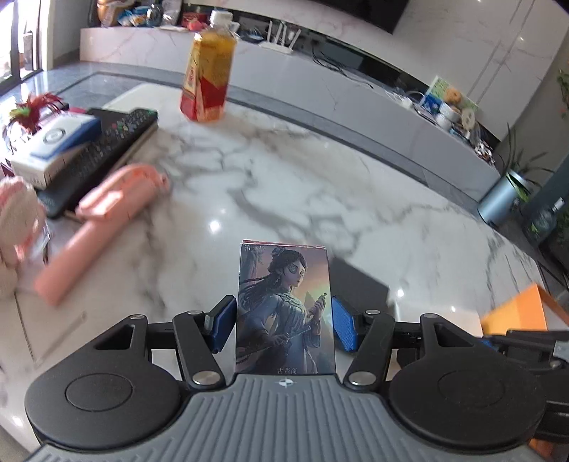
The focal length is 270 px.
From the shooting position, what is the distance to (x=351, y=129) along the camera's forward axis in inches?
60.88

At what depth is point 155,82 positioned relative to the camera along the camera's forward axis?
1288 mm

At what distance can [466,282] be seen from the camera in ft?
1.150

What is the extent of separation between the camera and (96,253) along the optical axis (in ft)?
0.655

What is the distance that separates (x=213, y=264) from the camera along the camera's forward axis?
0.241 meters

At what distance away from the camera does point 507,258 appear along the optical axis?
1.522 feet

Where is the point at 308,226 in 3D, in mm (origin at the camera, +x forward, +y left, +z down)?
(311, -28, -13)

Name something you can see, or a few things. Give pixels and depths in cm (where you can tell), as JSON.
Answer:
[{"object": "remote", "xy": [99, 156], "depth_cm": 23.6}, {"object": "black box", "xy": [358, 284], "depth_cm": 23.6}, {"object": "pink case", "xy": [104, 219]}, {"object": "card box", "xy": [286, 310], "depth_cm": 13.7}, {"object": "marble table", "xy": [284, 184], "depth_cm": 34.6}, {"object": "plush toy", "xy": [13, 227]}]

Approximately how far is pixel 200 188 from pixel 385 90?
1.639 metres

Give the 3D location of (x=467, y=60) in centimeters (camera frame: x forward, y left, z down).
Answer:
(114.0, -121.3, -117.2)

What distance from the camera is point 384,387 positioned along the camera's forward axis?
0.186 ft

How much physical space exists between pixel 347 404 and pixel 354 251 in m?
0.267

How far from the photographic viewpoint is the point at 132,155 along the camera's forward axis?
294 millimetres

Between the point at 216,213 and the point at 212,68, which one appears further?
the point at 212,68

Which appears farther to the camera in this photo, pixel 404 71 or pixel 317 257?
pixel 404 71

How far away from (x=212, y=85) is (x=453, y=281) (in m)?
0.466

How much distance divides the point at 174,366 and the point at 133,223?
14.7 centimetres

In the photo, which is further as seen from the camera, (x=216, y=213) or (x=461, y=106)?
(x=461, y=106)
